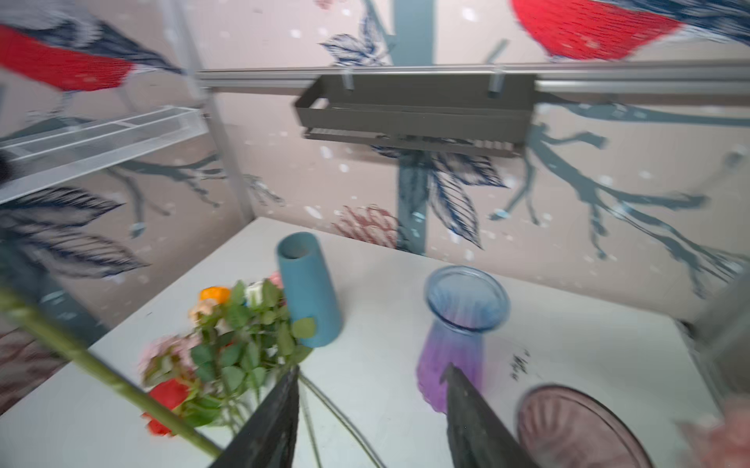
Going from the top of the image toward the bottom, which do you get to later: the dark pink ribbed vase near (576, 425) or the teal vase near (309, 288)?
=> the dark pink ribbed vase
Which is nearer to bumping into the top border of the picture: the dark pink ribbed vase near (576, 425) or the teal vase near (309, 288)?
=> the teal vase
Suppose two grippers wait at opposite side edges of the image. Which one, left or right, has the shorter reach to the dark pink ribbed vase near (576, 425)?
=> right
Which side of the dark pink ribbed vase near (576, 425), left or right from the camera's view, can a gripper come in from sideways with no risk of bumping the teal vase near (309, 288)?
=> right
